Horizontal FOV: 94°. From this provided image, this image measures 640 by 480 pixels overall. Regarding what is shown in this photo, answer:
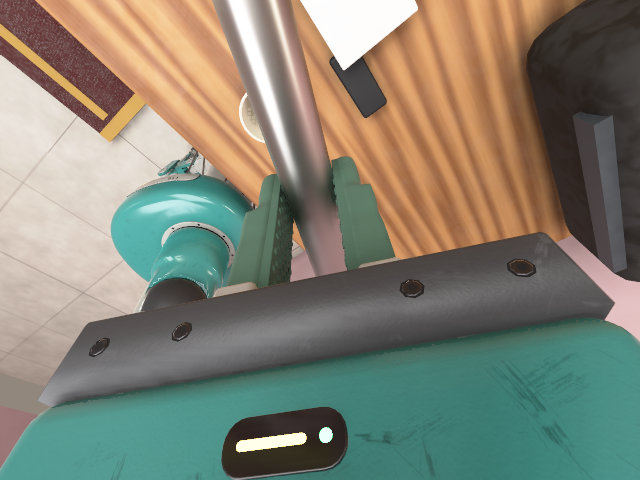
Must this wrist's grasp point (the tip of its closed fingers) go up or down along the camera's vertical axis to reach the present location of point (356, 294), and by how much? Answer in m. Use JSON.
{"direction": "down", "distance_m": 0.040}

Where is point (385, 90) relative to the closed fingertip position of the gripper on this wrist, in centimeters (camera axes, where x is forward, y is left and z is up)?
(39.2, -12.3, 24.2)

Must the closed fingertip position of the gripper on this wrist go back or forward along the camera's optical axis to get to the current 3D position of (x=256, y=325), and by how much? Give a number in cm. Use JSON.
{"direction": "back", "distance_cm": 8.8}

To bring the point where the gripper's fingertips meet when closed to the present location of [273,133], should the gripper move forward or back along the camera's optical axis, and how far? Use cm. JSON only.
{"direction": "back", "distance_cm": 3.9}

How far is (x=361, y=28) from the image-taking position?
43.8 centimetres

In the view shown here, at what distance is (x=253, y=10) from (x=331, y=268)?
0.359 ft

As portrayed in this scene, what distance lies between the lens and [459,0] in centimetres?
46.4

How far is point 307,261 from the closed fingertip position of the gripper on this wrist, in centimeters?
165.0

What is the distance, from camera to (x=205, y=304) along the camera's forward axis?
0.071m

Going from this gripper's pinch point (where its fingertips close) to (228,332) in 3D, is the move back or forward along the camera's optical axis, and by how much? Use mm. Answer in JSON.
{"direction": "back", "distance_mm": 87}

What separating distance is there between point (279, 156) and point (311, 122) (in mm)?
18

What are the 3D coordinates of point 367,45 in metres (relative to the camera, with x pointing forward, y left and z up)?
(0.452, -0.072, 0.294)

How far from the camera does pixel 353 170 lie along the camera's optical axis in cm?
12.9

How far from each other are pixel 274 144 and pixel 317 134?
1.7 cm

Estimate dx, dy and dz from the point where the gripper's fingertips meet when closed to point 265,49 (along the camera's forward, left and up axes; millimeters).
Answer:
(-57, 13, 31)

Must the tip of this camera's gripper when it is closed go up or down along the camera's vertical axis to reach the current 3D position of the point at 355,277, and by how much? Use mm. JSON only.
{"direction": "down", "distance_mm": 37}

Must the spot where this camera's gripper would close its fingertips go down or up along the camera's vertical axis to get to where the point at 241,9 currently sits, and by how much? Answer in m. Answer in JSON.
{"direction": "up", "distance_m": 0.038}

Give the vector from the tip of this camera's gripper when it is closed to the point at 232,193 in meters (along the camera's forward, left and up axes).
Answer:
(0.568, 0.206, 0.083)

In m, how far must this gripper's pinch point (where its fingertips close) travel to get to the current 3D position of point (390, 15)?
0.420

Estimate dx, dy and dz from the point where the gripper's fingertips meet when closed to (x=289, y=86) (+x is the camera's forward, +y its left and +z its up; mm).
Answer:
(-49, 6, 23)
